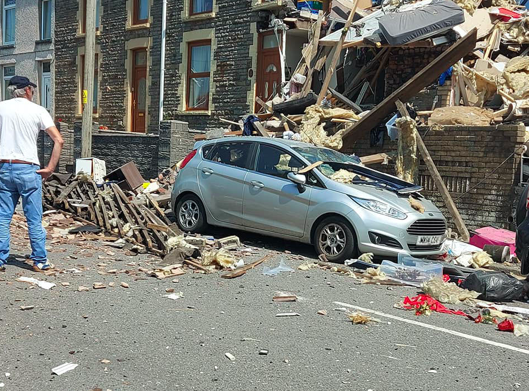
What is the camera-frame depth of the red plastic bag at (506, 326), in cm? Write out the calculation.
Opposite edges: (497, 326), (514, 326)
Actual size across the view ~ 16.2 cm
Size in the image = 514 - 497 = 17 px
Focal length ~ 630 px
Depth = focal length * actual size / size in the image = 630 * 16.2 / 17 = 600.4 cm
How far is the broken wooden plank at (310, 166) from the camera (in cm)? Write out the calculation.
Opposite edges: (298, 173), (322, 161)
Actual size across the view ~ 40.3 cm
Size in the image = sqrt((322 - 298)**2 + (173 - 161)**2) = 27 px
Depth = focal length * actual size / size in the image = 630 * 40.3 / 27 = 940.3 cm
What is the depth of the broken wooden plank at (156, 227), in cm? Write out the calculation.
Opposite edges: (145, 225), (169, 229)
Actual size across the view ~ 35.8 cm
Size in the image = sqrt((169 - 145)**2 + (229 - 225)**2) = 24 px
Depth = focal length * actual size / size in the image = 630 * 35.8 / 24 = 939.8 cm
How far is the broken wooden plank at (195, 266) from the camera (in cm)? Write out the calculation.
Opposite edges: (184, 260), (208, 272)
Actual size across the view ~ 34.2 cm
Size in the image = sqrt((208 - 184)**2 + (272 - 260)**2) = 27 px
Depth = focal length * actual size / size in the image = 630 * 34.2 / 27 = 798.0 cm
